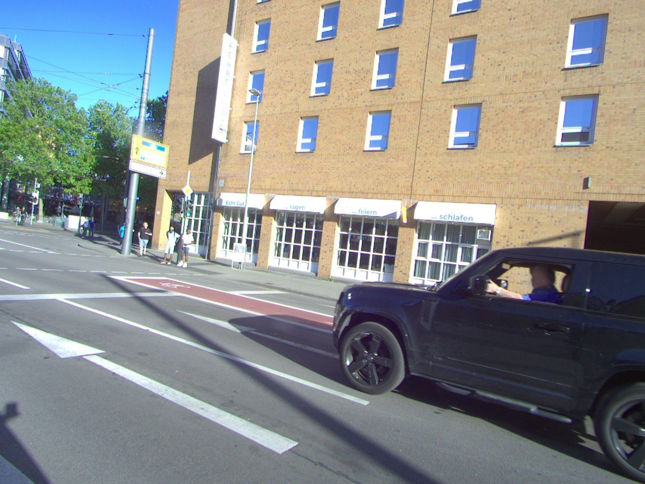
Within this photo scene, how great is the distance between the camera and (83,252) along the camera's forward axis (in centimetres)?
2005

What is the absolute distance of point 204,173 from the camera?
24.2m

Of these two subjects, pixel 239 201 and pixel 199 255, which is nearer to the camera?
pixel 239 201

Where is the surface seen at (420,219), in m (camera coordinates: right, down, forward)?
(4.11, -0.90, 16.82)

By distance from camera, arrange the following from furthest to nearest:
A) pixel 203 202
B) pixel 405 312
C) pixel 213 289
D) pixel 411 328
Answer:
pixel 203 202
pixel 213 289
pixel 411 328
pixel 405 312

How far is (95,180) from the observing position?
160 feet

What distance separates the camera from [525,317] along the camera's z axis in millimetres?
3924

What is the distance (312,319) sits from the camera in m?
9.33

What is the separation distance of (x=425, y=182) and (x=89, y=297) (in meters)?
13.4

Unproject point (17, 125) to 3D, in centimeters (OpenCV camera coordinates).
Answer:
(-4130, -1522, 5356)

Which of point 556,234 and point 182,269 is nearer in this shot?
point 556,234

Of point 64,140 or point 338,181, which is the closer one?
point 338,181

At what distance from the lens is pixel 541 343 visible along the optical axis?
381 cm

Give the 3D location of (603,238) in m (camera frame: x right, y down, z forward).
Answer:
(18.55, -0.17, 26.64)

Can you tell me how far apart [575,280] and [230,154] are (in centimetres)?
2117

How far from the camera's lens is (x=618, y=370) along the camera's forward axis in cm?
346

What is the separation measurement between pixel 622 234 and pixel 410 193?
585 inches

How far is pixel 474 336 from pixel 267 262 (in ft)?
58.1

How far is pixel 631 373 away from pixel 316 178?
17320mm

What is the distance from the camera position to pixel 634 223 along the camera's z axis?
18571 millimetres

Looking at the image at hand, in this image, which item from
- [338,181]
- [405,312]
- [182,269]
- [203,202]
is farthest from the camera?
[203,202]

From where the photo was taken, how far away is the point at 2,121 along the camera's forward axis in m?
56.4

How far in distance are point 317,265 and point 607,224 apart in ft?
46.6
